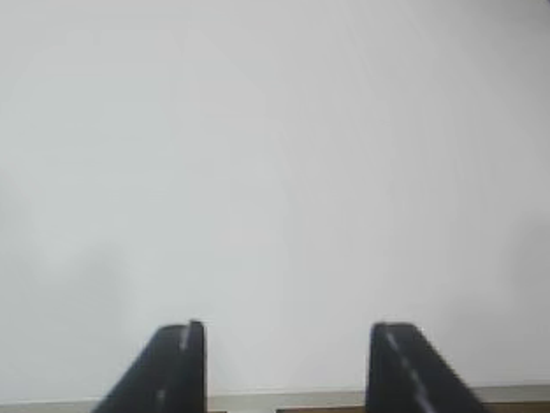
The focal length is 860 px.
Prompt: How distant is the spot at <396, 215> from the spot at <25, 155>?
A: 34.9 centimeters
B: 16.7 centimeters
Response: B

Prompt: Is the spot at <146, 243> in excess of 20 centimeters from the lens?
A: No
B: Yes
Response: B

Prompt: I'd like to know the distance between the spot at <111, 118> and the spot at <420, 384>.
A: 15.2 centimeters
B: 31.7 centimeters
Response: B

